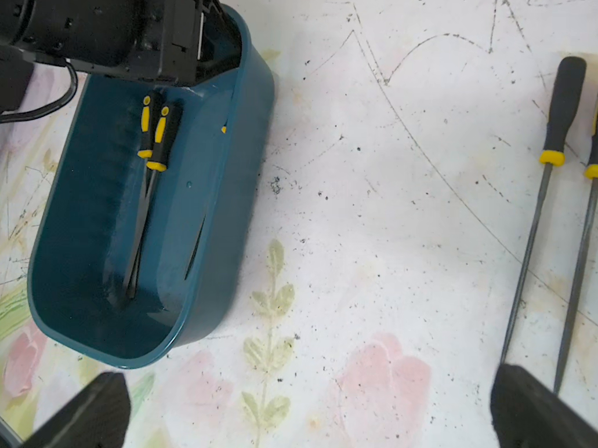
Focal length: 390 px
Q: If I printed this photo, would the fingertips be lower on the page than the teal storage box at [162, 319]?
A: yes
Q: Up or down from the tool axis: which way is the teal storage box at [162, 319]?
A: down
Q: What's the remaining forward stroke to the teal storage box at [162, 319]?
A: about 0.168 m
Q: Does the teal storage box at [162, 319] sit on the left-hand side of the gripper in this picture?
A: yes
